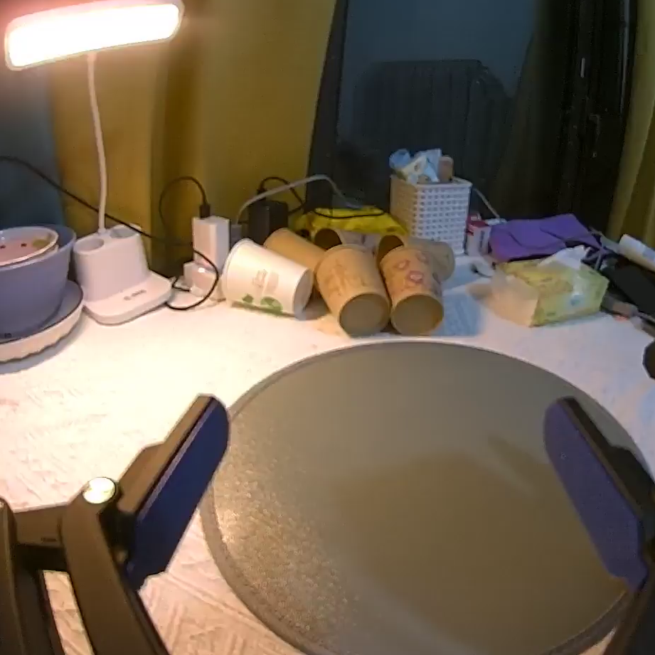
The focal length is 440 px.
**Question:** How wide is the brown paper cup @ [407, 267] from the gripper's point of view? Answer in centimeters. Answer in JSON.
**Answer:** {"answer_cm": 5.4}

